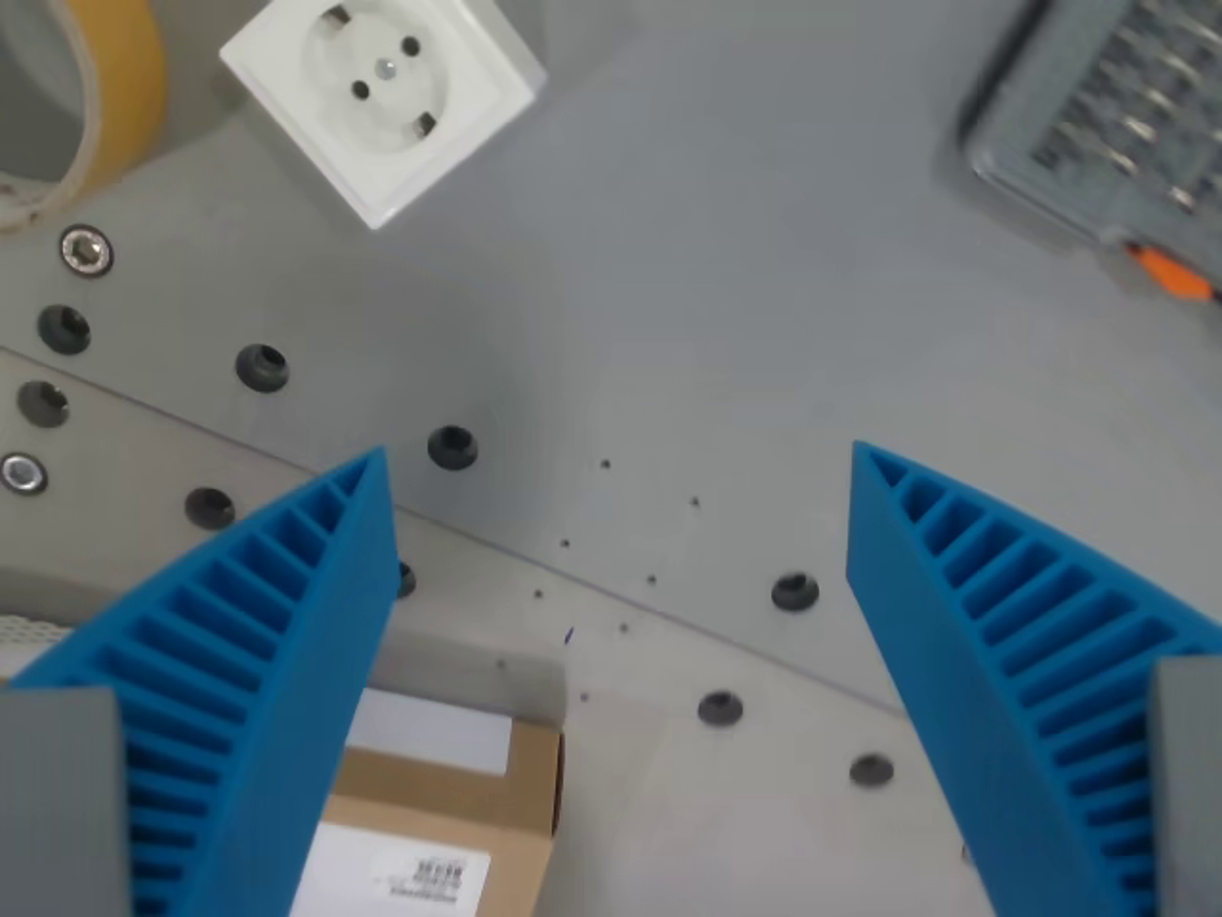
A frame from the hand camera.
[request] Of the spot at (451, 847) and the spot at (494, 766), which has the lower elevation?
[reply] spot at (494, 766)
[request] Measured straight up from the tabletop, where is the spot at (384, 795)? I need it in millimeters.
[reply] 60
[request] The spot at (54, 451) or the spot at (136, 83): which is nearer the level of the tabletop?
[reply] spot at (54, 451)
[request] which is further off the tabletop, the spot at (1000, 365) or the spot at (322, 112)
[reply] spot at (322, 112)
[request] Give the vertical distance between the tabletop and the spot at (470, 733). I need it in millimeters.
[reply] 18
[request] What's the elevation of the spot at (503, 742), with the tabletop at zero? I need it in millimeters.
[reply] 19
